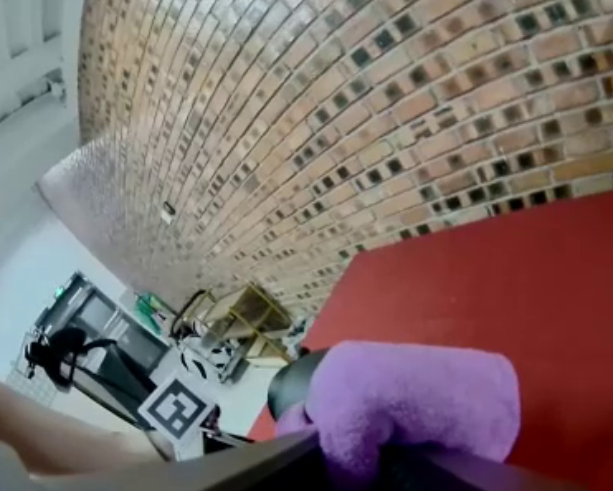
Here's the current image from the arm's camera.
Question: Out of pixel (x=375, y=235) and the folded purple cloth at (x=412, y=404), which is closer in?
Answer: folded purple cloth at (x=412, y=404)

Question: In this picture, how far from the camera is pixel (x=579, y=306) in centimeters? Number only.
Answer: 18

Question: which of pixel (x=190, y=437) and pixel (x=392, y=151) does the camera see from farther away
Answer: pixel (x=392, y=151)

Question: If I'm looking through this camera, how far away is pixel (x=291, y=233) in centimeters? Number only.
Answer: 122

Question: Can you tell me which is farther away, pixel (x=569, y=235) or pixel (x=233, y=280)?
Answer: pixel (x=233, y=280)

